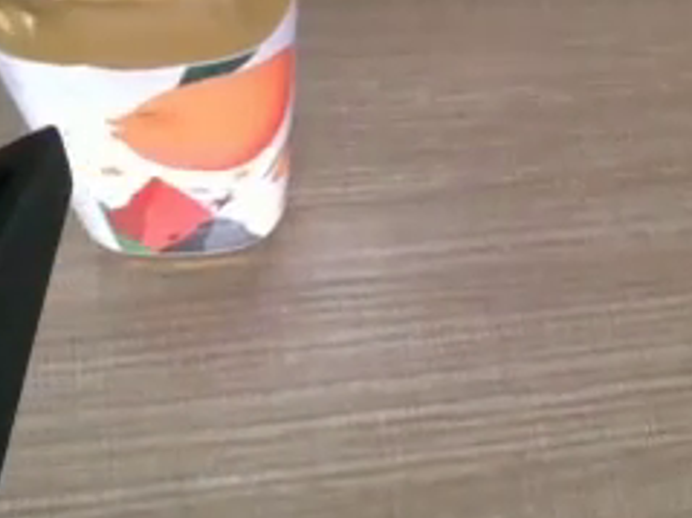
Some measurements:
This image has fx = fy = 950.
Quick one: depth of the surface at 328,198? That's 11.4in.
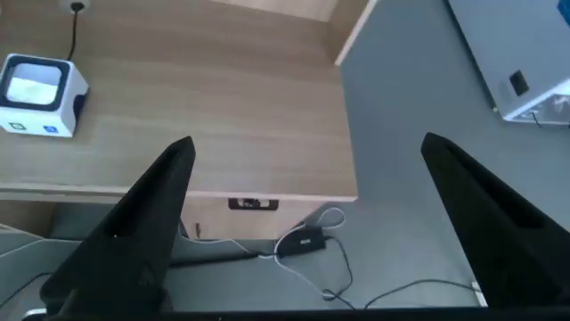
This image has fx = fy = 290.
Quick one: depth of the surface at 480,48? That's 71.0in.
